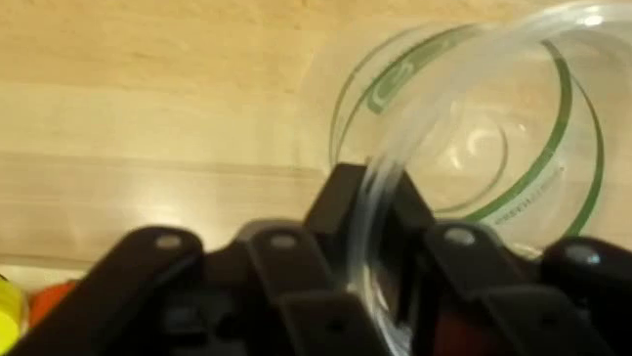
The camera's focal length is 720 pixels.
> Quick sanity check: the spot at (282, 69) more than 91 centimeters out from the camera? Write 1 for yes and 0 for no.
0
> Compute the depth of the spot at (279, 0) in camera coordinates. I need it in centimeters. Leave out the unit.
39.4
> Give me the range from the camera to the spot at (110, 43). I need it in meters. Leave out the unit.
0.380
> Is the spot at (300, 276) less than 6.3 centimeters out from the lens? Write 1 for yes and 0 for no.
0
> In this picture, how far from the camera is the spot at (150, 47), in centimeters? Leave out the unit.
38.5
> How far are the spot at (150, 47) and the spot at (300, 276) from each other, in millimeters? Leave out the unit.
297
